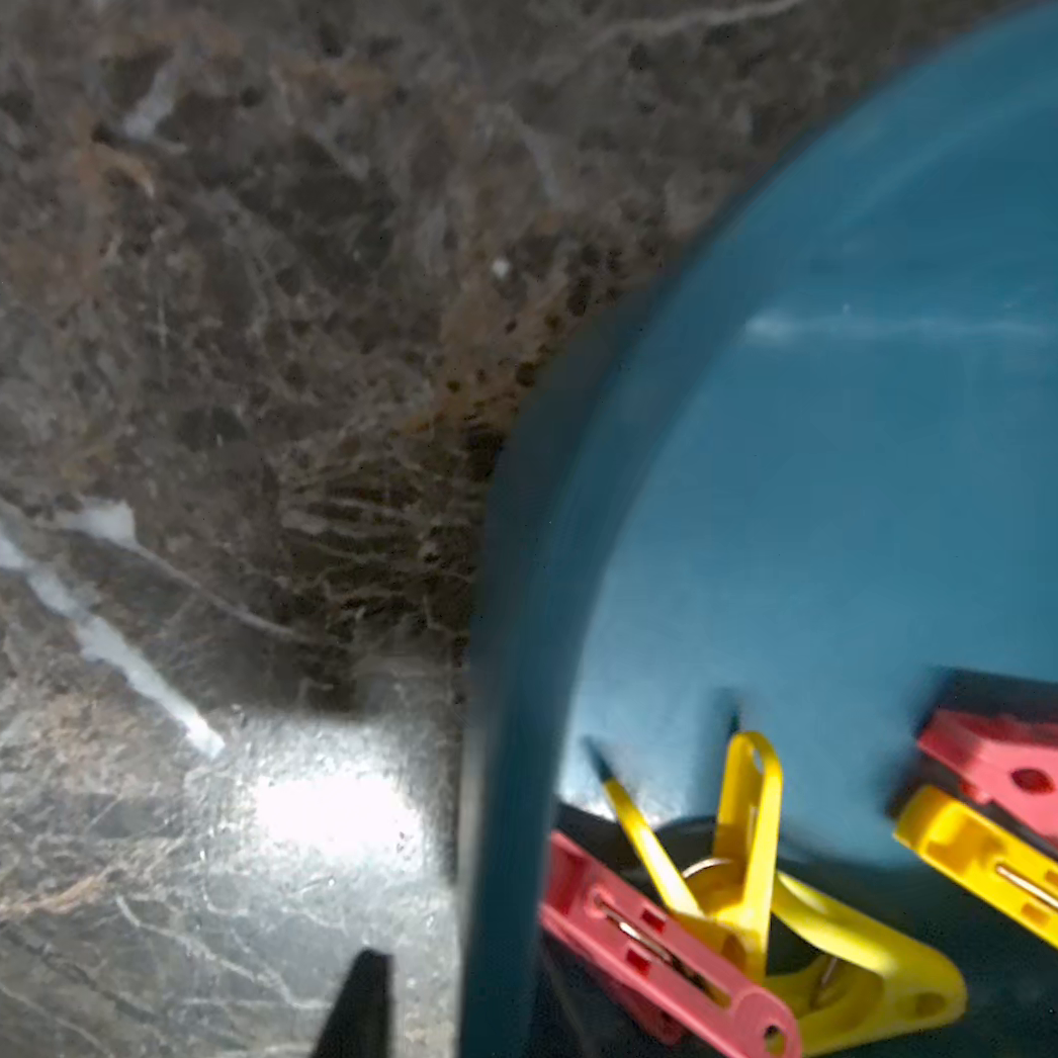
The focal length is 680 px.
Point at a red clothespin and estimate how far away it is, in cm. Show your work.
Pixel: (599, 916)
Edge pixels: (639, 998), (688, 932)
Size in the image = sqrt((688 - 639)^2 + (998 - 932)^2) = 82 px
Actual size: about 1.4 cm
Distance from the camera = focal length * actual size / size in the image = 680 * 1.4 / 82 = 11.6 cm
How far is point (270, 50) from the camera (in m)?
0.094
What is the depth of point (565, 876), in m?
0.123
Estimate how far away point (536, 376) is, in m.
0.111
